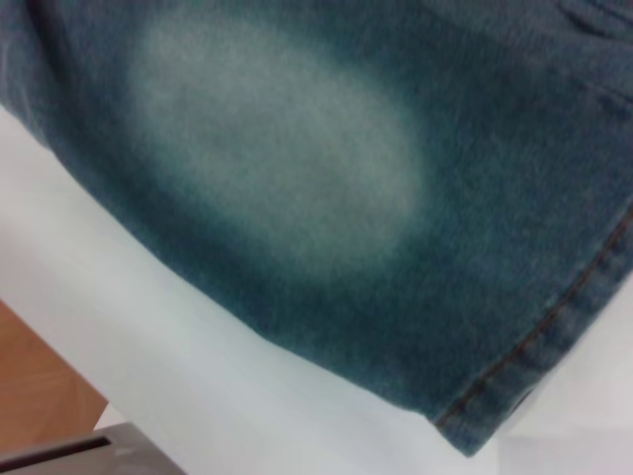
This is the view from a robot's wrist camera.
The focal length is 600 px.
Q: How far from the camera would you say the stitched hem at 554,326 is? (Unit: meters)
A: 0.236 metres
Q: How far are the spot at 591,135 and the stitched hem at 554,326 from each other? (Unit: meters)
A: 0.076 metres
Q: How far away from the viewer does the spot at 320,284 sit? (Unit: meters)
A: 0.270 metres
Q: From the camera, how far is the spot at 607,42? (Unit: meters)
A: 0.233 metres
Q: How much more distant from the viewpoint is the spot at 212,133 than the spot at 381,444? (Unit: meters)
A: 0.042 metres
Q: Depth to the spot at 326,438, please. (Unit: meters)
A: 0.267 metres
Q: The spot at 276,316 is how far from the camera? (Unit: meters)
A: 0.270 metres
